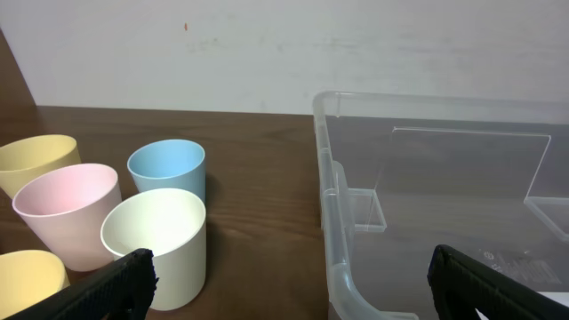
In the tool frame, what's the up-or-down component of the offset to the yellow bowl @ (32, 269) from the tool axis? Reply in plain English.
Move 8.4 centimetres down.

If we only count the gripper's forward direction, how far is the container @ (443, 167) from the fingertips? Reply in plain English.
Around 25.6 centimetres to go.

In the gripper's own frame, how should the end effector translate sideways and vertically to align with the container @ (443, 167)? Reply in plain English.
Shift 20.0 centimetres right and 9.7 centimetres down.

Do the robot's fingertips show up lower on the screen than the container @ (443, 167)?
Yes.

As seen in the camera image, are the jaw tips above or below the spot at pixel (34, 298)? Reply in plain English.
The jaw tips appear above the spot at pixel (34, 298) in the camera image.

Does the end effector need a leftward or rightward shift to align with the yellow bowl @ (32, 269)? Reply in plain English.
The answer is left.

